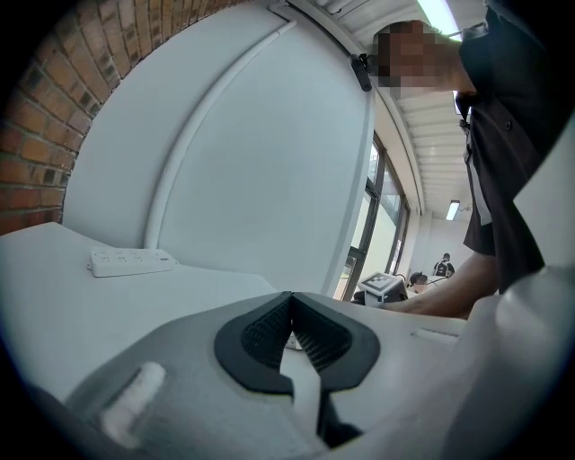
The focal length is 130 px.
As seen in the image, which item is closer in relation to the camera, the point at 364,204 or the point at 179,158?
the point at 179,158

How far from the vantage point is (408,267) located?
2.885 meters

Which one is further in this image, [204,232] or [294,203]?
[294,203]

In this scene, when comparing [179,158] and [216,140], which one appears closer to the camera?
[179,158]

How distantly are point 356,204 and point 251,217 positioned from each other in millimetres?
684

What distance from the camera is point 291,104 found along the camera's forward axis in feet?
1.702

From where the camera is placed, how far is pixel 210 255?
437 mm

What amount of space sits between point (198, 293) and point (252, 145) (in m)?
0.515

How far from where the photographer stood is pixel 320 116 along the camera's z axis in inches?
24.46

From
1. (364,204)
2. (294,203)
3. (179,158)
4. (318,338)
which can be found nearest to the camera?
(318,338)

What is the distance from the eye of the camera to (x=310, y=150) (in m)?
0.615

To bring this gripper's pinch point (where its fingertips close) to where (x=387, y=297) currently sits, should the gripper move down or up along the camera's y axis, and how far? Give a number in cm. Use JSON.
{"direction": "down", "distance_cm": 7.0}

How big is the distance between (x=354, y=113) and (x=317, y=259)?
1092 millimetres

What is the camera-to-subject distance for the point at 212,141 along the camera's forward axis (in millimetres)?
384

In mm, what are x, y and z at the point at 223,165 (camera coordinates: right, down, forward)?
(-228, -207, 421)

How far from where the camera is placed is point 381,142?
5.375 feet

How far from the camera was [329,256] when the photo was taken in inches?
31.59

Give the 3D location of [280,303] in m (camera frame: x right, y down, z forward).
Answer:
(-0.006, 0.056, 0.091)

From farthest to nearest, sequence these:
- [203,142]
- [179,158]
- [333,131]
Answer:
[333,131] > [203,142] > [179,158]

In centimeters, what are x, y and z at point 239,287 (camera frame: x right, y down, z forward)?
(-15.8, 19.8, 39.4)

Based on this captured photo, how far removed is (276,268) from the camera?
59.7 centimetres

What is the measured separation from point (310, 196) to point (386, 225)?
232.4cm

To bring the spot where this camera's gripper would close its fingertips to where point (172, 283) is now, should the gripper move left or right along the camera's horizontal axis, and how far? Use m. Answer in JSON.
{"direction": "left", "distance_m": 0.296}

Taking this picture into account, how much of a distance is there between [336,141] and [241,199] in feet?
2.148

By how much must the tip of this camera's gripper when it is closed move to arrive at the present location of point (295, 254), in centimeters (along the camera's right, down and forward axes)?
(2.0, 8.8, 53.9)

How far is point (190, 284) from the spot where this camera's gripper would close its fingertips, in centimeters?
34.3

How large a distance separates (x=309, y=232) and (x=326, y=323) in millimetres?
619
